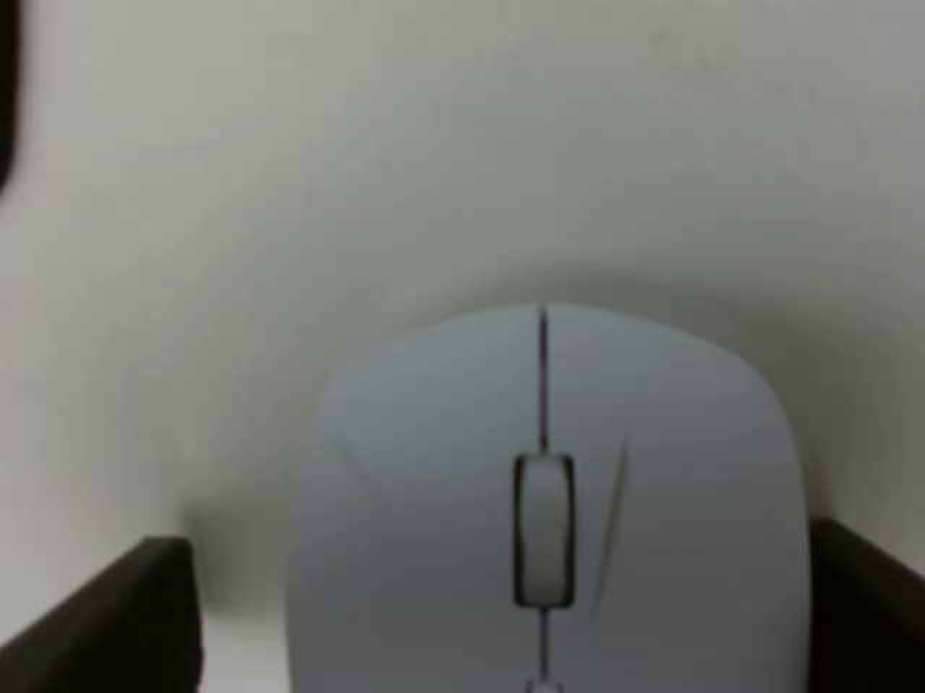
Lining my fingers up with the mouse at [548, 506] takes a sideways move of 0.5 centimeters right.
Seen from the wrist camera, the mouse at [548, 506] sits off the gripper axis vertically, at 2.1 centimeters up.
